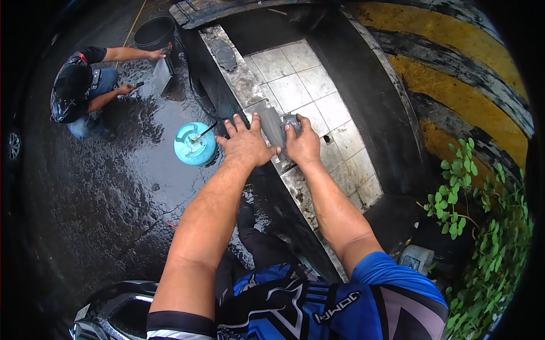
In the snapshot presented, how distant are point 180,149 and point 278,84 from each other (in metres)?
0.623

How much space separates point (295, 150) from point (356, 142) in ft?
2.582

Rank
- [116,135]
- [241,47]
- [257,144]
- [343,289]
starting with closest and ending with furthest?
[343,289] → [257,144] → [241,47] → [116,135]

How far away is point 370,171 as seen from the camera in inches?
40.68

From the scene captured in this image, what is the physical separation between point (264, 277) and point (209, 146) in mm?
667

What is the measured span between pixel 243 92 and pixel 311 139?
0.219 m

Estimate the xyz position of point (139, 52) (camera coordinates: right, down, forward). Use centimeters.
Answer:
(-76.0, -70.9, 56.1)

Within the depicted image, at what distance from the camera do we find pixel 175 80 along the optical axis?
39.17 inches

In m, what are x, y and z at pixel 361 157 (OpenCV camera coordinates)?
(0.563, -0.129, 1.015)

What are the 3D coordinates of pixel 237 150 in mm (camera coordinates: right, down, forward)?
(-72, -56, 343)

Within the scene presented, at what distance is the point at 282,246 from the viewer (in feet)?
2.396

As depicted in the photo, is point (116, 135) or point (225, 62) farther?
point (116, 135)

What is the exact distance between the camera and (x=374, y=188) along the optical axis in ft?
3.446

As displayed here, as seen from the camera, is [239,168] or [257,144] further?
[257,144]

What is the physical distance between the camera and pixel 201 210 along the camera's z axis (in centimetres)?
25.1

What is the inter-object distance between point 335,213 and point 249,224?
912 mm

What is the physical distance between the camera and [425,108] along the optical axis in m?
0.572

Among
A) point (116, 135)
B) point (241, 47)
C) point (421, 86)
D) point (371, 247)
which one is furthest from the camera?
point (116, 135)

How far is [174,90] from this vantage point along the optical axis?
1.044 meters

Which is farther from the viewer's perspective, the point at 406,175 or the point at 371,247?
the point at 406,175

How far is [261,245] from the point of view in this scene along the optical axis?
30.64 inches

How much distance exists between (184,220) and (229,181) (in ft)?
0.337

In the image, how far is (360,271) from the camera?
0.238 metres
